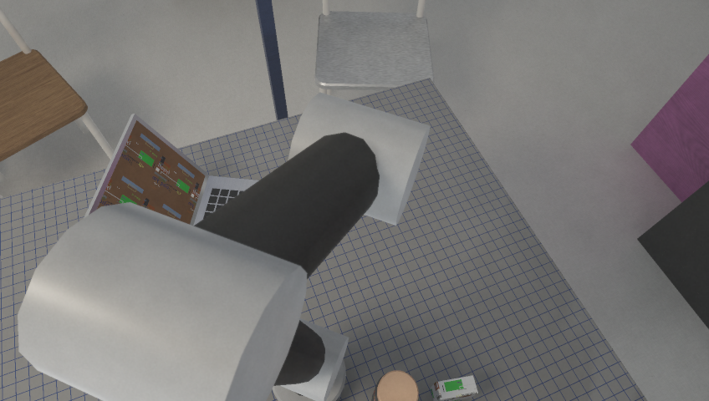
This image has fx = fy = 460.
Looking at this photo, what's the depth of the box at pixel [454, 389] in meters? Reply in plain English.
The camera is 0.721 metres from the box at pixel [454, 389].

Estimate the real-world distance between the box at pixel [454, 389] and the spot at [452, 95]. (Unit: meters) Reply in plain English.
Roughly 1.786 metres in a straight line.

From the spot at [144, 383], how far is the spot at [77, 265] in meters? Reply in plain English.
Roughly 0.060 metres in a straight line.

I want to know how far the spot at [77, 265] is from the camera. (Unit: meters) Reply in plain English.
The camera is 0.203 metres from the spot at [77, 265].

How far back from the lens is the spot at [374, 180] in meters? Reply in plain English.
Looks like 0.359 metres.

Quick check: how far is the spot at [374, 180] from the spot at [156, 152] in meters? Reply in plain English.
roughly 0.624 metres

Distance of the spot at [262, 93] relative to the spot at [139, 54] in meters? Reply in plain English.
approx 0.703 metres

